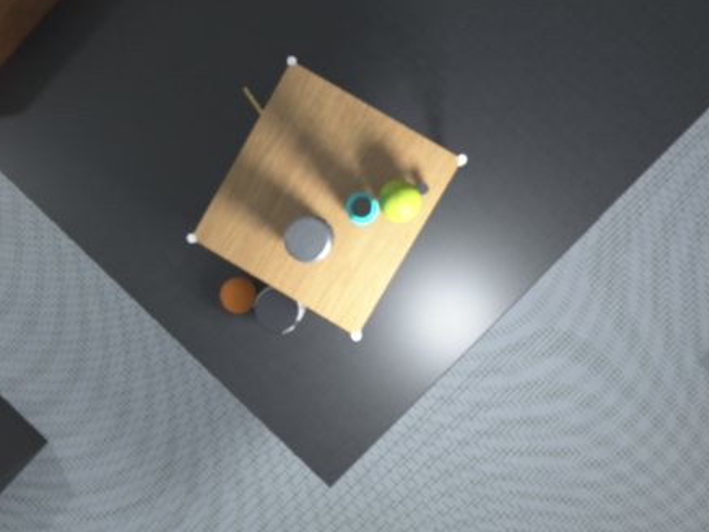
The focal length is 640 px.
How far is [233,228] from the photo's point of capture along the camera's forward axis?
101.6 cm

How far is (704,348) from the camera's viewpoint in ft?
7.125

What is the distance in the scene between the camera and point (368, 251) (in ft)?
3.337

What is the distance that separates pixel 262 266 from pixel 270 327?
0.503 ft

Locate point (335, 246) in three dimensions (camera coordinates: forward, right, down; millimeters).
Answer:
(1017, -30, -31)

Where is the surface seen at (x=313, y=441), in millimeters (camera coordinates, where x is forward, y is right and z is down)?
(1264, -82, 342)

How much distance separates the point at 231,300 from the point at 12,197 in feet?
4.573

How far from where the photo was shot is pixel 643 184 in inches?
83.90

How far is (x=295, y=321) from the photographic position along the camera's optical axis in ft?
3.699

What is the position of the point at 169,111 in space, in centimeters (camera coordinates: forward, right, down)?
(121.5, -35.6, -29.8)

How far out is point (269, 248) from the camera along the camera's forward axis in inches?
40.08

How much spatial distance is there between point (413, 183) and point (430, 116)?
258 millimetres

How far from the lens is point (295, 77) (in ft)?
3.268

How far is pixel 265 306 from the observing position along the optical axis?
3.694 ft

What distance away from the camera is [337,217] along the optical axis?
1.013 meters

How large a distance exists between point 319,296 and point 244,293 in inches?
8.55
